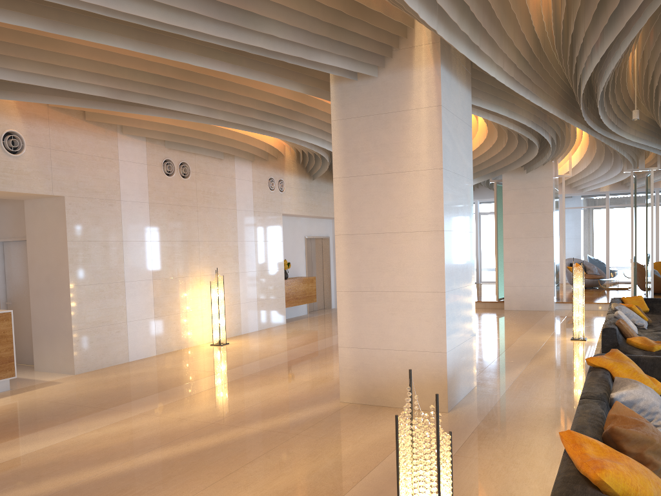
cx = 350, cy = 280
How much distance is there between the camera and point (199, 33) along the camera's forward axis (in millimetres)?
4782

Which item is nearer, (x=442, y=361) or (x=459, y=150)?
(x=442, y=361)

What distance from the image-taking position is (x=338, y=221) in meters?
6.32

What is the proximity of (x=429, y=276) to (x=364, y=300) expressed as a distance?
2.59 ft

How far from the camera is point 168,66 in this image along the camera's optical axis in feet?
21.5

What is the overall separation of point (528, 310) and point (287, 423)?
34.5 ft

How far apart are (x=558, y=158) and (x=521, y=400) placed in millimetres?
9773

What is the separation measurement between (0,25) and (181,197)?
207 inches

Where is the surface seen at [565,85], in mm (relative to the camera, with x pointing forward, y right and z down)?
(8031, 3023, -2741)

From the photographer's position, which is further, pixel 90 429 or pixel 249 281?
pixel 249 281

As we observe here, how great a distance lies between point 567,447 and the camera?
3.02 m

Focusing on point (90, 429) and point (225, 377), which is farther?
point (225, 377)

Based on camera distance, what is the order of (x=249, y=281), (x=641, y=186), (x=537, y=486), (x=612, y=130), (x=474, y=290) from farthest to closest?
1. (x=641, y=186)
2. (x=249, y=281)
3. (x=612, y=130)
4. (x=474, y=290)
5. (x=537, y=486)

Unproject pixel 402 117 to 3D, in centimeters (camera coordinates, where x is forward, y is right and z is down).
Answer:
(592, 54, -169)

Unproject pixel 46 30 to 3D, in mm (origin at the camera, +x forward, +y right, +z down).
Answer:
(4520, -2402, -1981)

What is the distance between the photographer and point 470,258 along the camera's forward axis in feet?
22.3

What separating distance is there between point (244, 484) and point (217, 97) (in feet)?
16.3

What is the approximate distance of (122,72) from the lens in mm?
6289

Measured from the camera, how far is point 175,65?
6474mm

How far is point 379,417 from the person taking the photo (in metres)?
5.82

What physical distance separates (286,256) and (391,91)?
8922mm

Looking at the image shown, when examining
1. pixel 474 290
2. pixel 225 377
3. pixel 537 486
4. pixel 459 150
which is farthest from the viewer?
pixel 225 377

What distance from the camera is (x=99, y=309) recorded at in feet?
28.8
